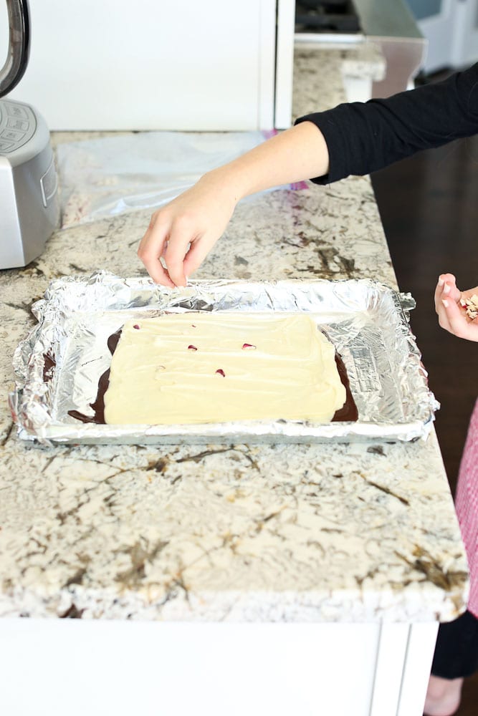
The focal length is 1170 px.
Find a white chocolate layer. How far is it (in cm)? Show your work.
Position in the image: (231, 349)
Edge pixels: (111, 372), (335, 368)
Size in the image = √((335 - 111)² + (372 - 368)²) = 224 px
Physical size ≈ 23.9 cm
Distance from the camera = focal length × physical size / size in the image = 1170 × 23.9 / 224 = 124.8 cm
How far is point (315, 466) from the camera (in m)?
1.144
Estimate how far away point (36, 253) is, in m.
1.498
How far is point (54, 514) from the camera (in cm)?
110.0
